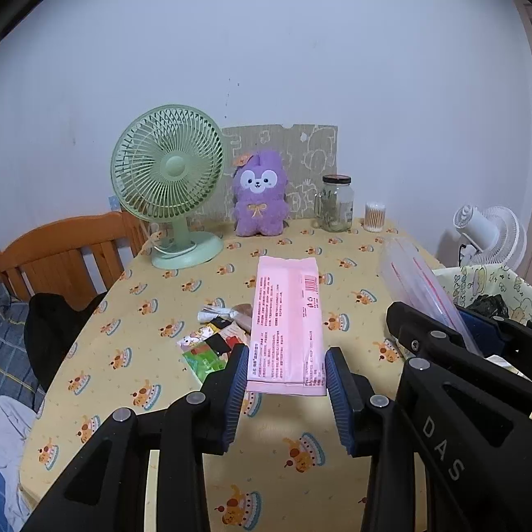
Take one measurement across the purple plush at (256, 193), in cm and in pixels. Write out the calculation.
True span: about 12.3 cm
Edge pixels: (234, 194), (284, 192)
Span in pixels = sqrt((284 - 234)^2 + (194 - 192)^2) = 50 px
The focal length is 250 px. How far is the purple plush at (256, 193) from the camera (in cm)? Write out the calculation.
Distance = focal length * true span / span in pixels = 250 * 12.3 / 50 = 61.5 cm
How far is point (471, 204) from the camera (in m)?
0.750
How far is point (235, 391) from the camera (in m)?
0.089
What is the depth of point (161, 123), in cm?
31.9
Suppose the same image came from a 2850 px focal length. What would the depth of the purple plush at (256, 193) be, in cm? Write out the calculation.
Distance = focal length * true span / span in pixels = 2850 * 12.3 / 50 = 701.1 cm
